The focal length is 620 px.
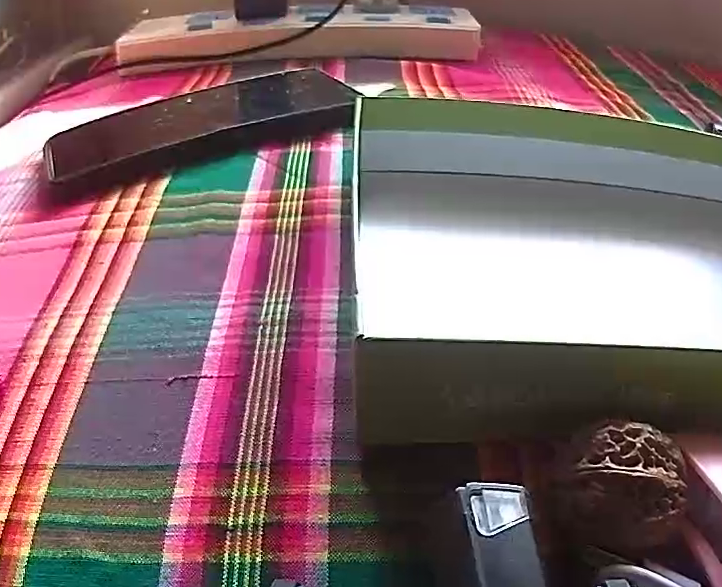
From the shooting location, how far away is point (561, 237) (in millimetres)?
223

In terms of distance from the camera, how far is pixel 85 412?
0.525 feet

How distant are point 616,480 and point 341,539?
2.43 inches

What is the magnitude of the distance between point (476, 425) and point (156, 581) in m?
0.084

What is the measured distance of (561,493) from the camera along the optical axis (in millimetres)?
118

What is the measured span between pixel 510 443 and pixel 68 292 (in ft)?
0.518

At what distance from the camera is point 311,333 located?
0.597 ft

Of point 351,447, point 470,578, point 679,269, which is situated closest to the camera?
point 470,578

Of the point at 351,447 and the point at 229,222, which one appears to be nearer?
the point at 351,447

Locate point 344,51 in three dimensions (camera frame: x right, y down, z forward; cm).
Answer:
(-1.6, -16.9, 40.5)

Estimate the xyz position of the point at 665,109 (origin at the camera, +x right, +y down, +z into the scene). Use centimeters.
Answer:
(20.0, -13.7, 37.6)

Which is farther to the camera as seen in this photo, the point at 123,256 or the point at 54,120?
the point at 54,120

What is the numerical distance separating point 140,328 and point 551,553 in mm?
137

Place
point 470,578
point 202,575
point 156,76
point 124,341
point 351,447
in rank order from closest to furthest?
1. point 470,578
2. point 202,575
3. point 351,447
4. point 124,341
5. point 156,76

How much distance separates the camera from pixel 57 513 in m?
0.134

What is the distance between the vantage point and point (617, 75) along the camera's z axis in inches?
16.81

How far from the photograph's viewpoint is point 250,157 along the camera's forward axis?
276 millimetres

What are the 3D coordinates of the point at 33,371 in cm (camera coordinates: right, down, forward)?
(-10.3, 1.9, 17.3)

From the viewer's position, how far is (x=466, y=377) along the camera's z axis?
133 mm

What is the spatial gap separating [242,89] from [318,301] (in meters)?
0.181

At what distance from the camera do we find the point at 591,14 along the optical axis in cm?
51.2

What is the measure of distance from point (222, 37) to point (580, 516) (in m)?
0.387

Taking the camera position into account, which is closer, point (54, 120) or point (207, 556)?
point (207, 556)
